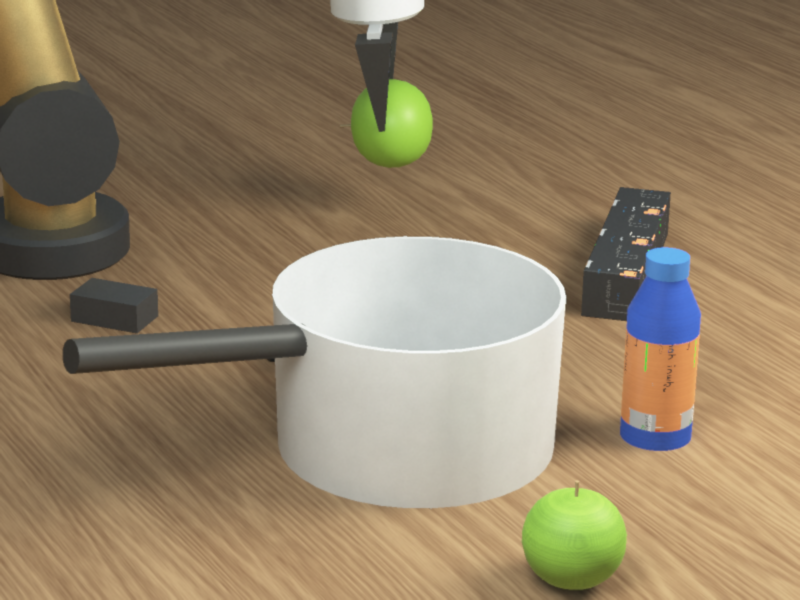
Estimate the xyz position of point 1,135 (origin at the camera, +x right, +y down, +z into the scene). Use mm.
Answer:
(-318, -131, 1704)

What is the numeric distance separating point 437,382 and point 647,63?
103.7 cm

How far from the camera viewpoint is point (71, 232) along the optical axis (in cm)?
176.3

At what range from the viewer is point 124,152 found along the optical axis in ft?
6.714

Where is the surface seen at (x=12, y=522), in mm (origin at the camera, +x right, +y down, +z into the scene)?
(-252, 145, 1391)

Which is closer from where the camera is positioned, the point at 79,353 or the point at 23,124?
the point at 79,353

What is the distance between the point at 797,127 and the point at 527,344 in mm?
836

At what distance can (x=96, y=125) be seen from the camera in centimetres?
172.8

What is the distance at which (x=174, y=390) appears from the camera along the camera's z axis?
61.97 inches

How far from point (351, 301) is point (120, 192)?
462 mm

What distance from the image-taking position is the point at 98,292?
1.677 metres

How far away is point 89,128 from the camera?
5.664 feet

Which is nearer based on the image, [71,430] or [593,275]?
[71,430]

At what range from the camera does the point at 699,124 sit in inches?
84.62

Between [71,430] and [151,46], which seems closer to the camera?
[71,430]

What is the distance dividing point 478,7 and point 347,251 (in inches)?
41.32

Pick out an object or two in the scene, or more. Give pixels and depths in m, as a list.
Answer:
- pot [391,397]: 1.384 m
- box [624,251]: 1.729 m

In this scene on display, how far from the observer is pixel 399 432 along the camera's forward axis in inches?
54.88
